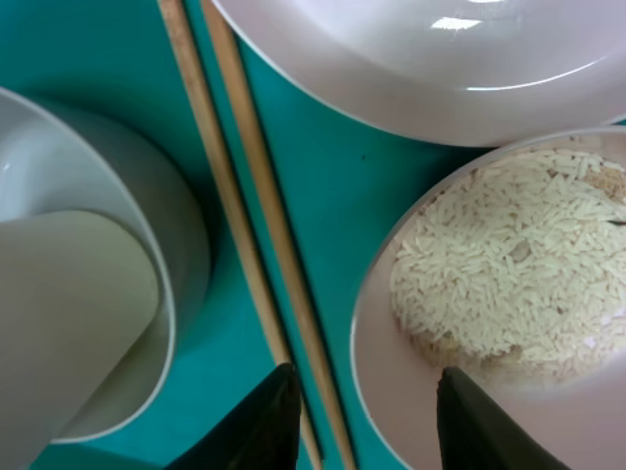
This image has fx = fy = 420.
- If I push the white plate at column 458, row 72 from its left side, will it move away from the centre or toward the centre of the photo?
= away from the centre
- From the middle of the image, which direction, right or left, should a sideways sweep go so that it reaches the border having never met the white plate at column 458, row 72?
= left
